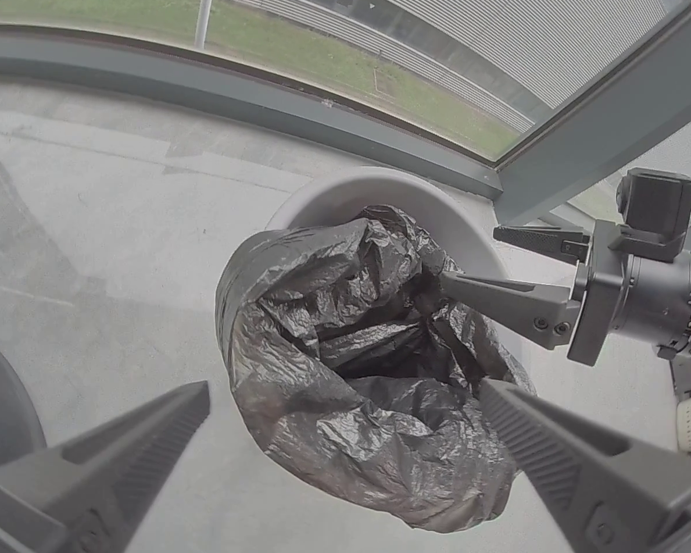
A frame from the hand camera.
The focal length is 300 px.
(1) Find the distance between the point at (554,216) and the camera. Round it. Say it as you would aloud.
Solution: Eighty-three centimetres
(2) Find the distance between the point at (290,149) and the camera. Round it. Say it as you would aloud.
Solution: Forty-nine centimetres
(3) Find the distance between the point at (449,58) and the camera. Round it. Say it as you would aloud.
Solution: Forty-five centimetres
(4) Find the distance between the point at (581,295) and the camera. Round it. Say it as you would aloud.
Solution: Fourteen centimetres
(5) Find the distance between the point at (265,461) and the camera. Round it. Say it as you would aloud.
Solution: Thirty-three centimetres
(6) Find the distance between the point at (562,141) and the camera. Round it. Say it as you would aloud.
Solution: Fifty-four centimetres
